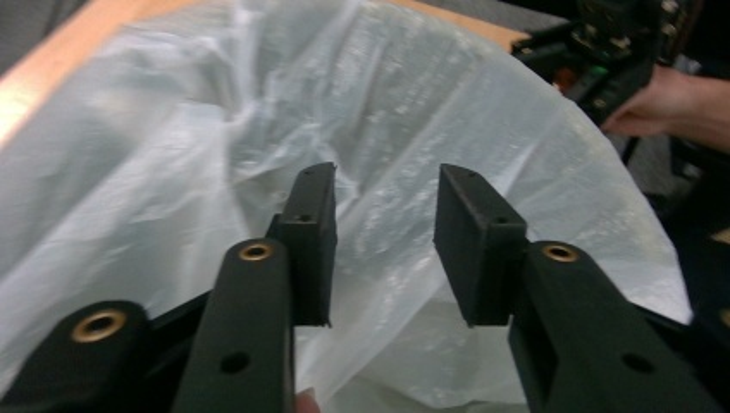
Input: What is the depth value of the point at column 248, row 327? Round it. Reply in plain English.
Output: I'd say 2 in.
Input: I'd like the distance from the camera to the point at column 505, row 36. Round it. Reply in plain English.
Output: The depth is 18 in.
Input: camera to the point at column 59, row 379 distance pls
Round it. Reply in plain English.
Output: It's about 2 in away.
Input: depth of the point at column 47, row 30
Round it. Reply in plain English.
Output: Somewhere near 50 in.
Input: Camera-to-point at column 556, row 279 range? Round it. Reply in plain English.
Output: It's roughly 3 in from the lens.
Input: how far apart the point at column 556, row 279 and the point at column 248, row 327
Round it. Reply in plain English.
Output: Estimated: 2 in.
